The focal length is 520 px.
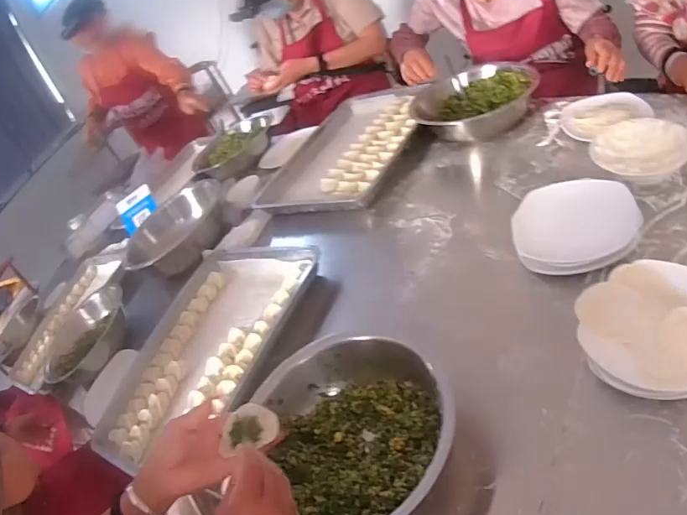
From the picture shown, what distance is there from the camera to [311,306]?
0.86 metres

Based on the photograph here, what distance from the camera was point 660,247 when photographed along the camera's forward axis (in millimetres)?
591

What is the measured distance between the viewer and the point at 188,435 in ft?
1.75

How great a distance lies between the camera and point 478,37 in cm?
105.6

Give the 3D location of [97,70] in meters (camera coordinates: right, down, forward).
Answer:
(-0.964, -0.706, 1.705)

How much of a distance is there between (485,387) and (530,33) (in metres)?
0.82

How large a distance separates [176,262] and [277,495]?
86.7 centimetres

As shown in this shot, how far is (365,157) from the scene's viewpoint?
109.4 centimetres

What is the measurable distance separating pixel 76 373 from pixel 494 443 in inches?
35.53

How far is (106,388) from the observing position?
97.5 cm

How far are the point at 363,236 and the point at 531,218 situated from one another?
349 millimetres

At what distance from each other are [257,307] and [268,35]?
41.05 inches

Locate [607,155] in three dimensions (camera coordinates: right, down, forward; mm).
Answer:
(405, -171, 724)

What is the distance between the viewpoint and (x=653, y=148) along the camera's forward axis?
2.284 feet

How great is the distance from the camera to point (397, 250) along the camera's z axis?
86.3 cm

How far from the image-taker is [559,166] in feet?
2.66

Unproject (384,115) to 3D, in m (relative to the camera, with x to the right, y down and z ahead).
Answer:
(0.087, -0.339, 1.200)
